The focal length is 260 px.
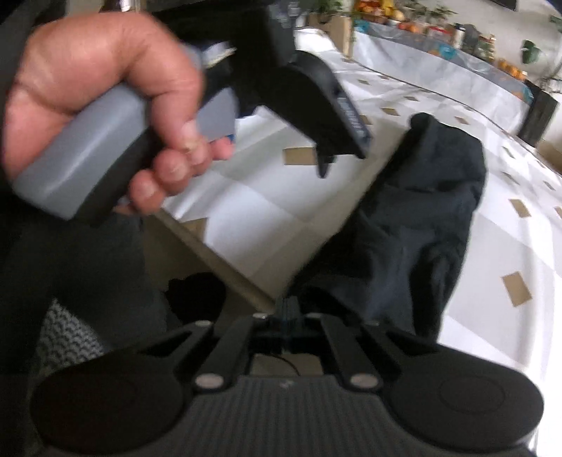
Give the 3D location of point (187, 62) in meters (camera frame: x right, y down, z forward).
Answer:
(-0.039, -0.070, 0.079)

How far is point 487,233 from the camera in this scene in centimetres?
27.7

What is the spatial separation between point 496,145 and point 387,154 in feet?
1.614

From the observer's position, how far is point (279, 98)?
0.473ft

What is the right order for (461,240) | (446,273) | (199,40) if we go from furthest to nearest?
(461,240) > (446,273) > (199,40)

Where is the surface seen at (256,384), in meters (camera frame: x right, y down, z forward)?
(-0.007, 0.033, 0.054)

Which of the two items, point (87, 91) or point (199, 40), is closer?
point (87, 91)

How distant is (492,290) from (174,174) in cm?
31.9

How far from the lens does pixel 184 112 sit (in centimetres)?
8.7

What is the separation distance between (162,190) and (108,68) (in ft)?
0.200

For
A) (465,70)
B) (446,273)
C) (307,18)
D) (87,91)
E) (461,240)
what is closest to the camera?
(87,91)

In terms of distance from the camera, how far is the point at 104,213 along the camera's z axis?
9.2 centimetres

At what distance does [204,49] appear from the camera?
95 millimetres

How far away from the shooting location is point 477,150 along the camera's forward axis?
0.349m

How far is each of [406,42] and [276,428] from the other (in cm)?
188.7

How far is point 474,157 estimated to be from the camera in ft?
1.067

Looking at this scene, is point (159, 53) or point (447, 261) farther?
point (447, 261)

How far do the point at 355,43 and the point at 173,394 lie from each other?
1.961 m

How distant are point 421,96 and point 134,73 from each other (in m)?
0.893

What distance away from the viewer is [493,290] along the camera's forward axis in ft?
0.738

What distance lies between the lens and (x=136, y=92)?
0.078 meters

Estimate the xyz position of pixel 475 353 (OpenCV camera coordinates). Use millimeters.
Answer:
(180, 106, 183)
